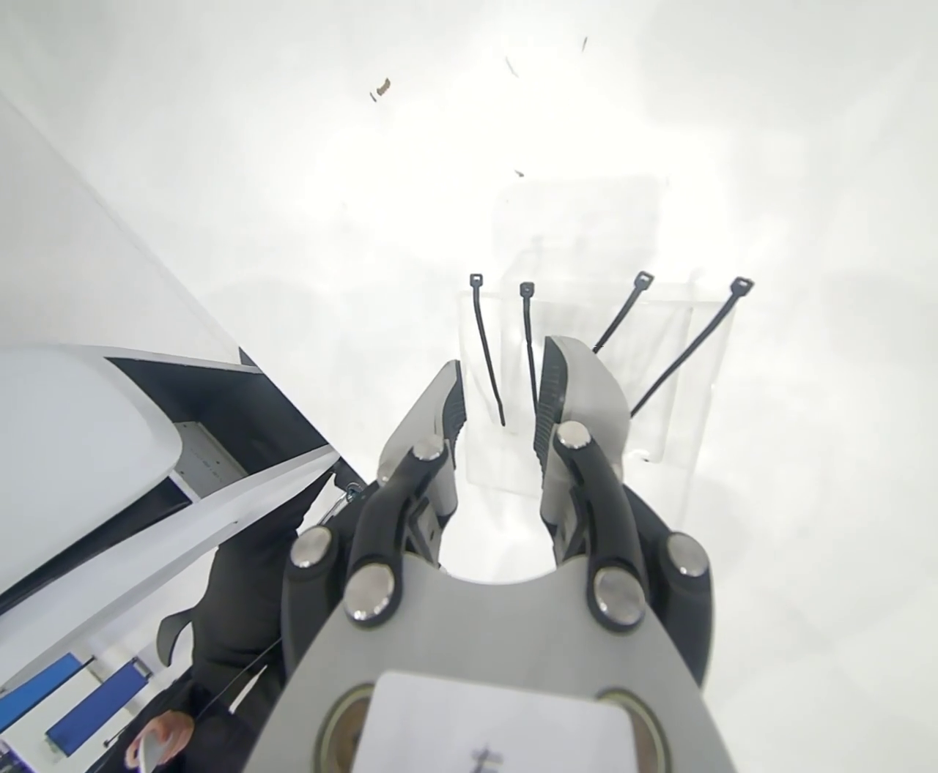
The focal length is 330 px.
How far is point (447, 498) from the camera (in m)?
0.09
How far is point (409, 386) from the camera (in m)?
0.20
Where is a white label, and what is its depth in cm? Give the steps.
Pixel: (425, 723)
Edge pixels: (366, 722), (630, 722)
Size in the image = 630 - 366 = 264 px
True size ≈ 3.4 cm
Depth = focal length · true size / size in the image = 330 · 3.4 / 264 = 4.2 cm
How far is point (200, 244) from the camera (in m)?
0.22
